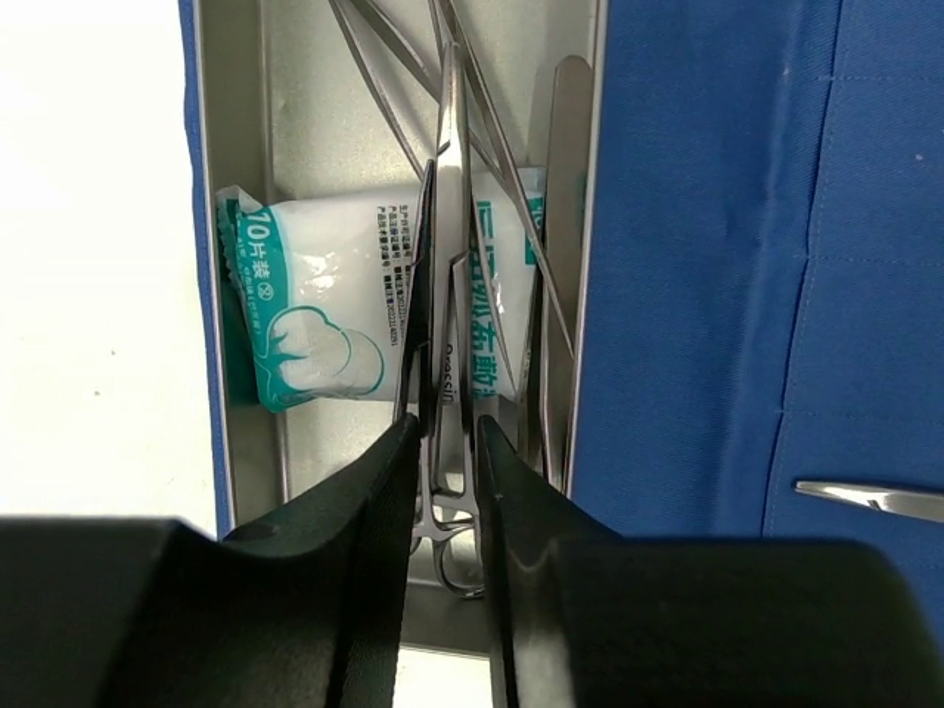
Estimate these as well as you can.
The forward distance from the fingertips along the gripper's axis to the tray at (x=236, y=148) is 5.6 cm.
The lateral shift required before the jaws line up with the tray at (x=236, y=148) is 5.6 cm left.
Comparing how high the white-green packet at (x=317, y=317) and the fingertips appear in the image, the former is higher.
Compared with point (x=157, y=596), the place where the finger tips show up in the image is higher.
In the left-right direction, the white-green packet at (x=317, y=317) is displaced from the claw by 3.1 cm left.
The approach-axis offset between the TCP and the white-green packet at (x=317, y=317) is 1.5 cm.
